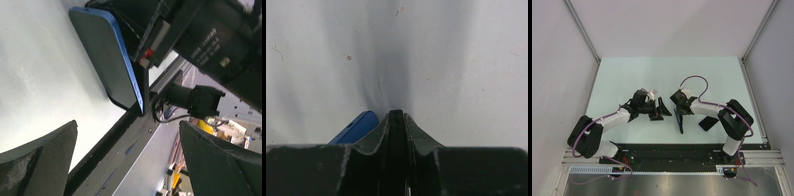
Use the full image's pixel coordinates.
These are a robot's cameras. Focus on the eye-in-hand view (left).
Measured from the camera, the smooth blue case near (129, 72) is 18.9 cm away.
The distance between the camera and the surface at (166, 31) comes out to 14.8 cm.
From where the picture was taken, the surface at (9, 132) is about 16.6 cm away.
Measured from the camera, the surface at (189, 71) is 66.7 cm away.
Seen from the camera, the surface at (196, 176) lies at a depth of 10.8 cm.
Between the surface at (145, 35) and the surface at (108, 130), the one closer to the camera is the surface at (145, 35).
The straight-line distance between the smooth blue case near (129, 72) and the surface at (196, 176) is 11.8 cm.
